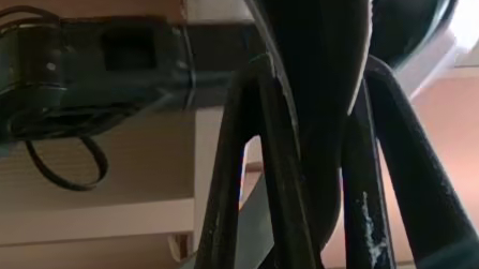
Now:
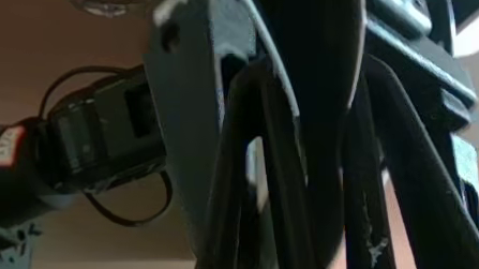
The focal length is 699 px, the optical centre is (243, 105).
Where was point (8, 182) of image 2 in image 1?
out of view
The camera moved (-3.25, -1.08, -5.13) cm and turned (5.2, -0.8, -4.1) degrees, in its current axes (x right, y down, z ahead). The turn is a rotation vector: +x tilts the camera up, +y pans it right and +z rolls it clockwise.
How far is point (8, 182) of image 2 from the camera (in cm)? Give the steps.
In image 1: out of view, so can't triangulate
Depth by eye ≈ 57.8 cm
